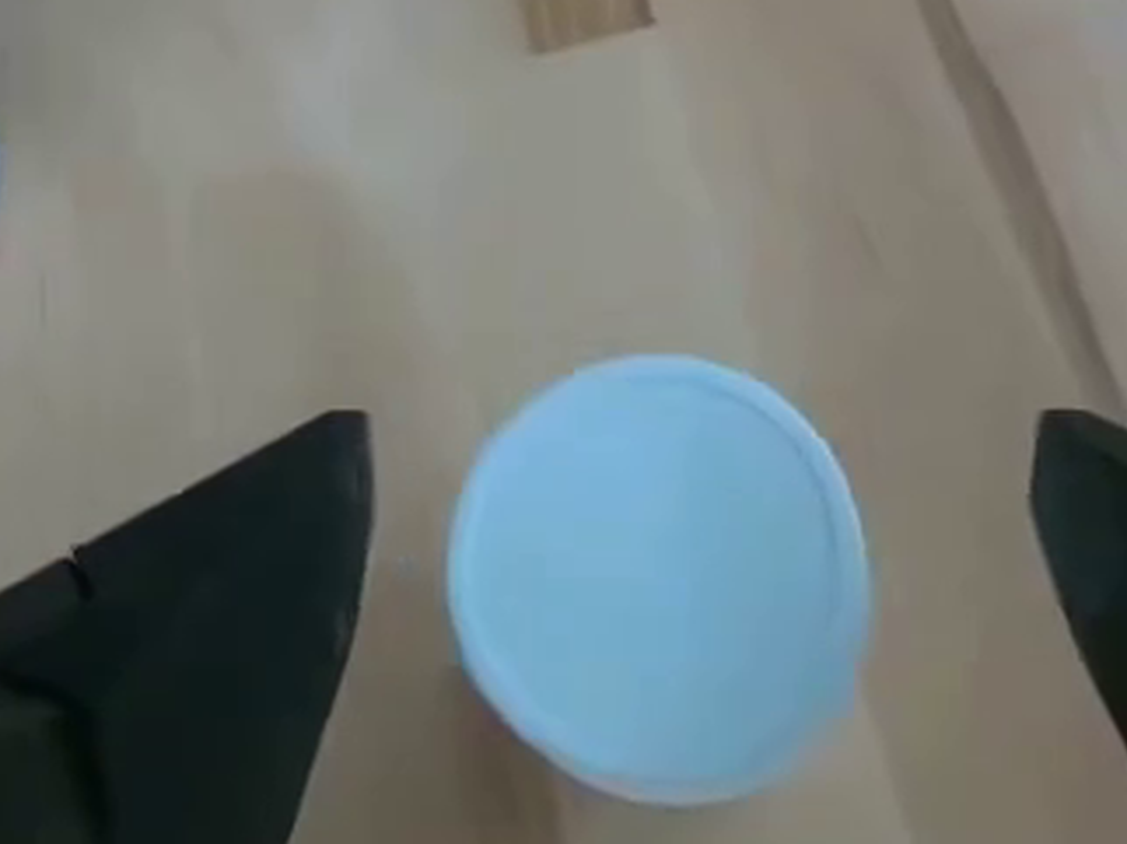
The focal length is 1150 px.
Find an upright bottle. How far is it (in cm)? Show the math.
Location: (659, 572)
Edges: (446, 581), (869, 581)
Size in pixels = 869 - 446 = 423 px
Actual size ≈ 3.6 cm
Depth = focal length * actual size / size in pixels = 1150 * 3.6 / 423 = 9.8 cm
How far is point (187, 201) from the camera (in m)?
0.194
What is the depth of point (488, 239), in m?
0.187
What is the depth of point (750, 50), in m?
0.197
